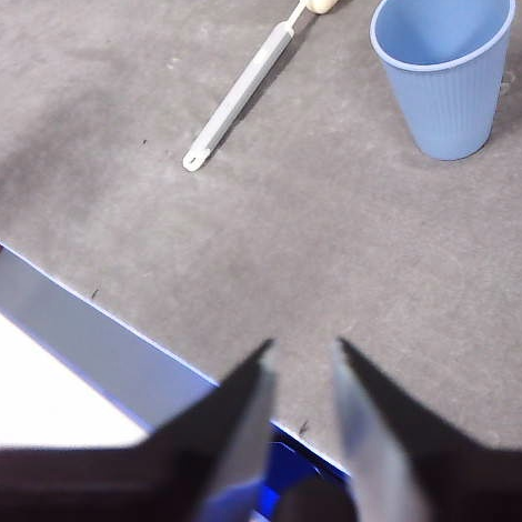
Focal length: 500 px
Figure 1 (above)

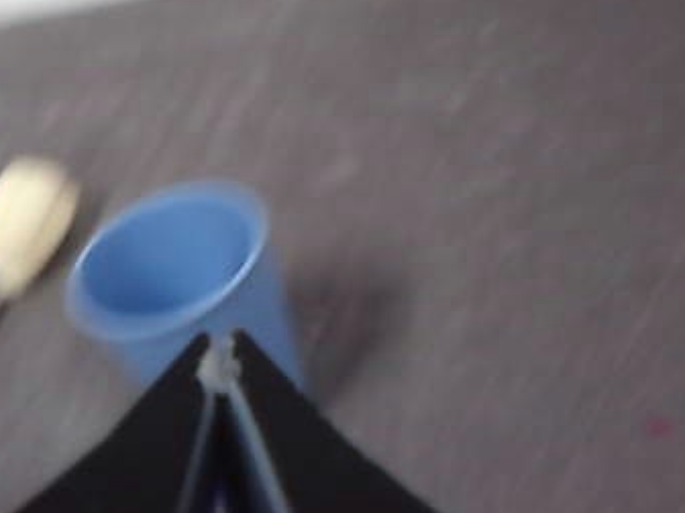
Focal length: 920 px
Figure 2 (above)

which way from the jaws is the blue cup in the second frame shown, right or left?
left
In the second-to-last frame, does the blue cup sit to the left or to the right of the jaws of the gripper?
right
